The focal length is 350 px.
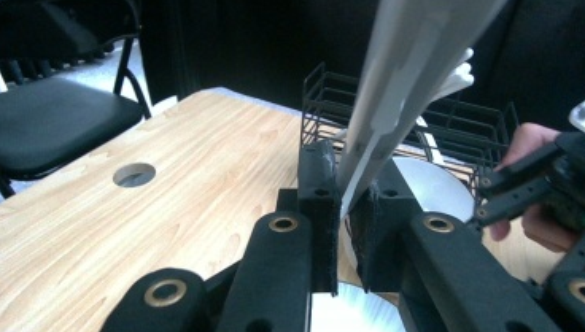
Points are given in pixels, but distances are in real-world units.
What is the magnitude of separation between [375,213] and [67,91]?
116.6 centimetres

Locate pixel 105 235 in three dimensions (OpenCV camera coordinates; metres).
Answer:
(-0.192, 0.072, 0.365)

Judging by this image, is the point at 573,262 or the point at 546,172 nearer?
the point at 573,262

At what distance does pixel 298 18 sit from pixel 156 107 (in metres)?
0.842

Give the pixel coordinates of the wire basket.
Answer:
(417,119)

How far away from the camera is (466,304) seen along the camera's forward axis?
5.1cm

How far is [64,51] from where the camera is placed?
2.404ft

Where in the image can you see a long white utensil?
[404, 72]

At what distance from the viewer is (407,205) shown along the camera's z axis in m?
0.078

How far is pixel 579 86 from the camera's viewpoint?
1036 mm

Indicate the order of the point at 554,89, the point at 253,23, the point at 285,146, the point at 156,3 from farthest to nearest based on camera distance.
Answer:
the point at 253,23 → the point at 156,3 → the point at 554,89 → the point at 285,146

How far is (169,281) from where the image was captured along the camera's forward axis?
0.060 metres

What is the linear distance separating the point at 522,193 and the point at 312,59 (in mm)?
1275

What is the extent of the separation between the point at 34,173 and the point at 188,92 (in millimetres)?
870

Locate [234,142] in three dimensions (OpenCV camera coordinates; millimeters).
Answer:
(-85, -36, 518)

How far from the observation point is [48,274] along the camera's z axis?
1.072 ft

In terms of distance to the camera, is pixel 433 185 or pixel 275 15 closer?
pixel 433 185

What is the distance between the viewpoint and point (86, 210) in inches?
15.43

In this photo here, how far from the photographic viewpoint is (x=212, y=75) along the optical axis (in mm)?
1625
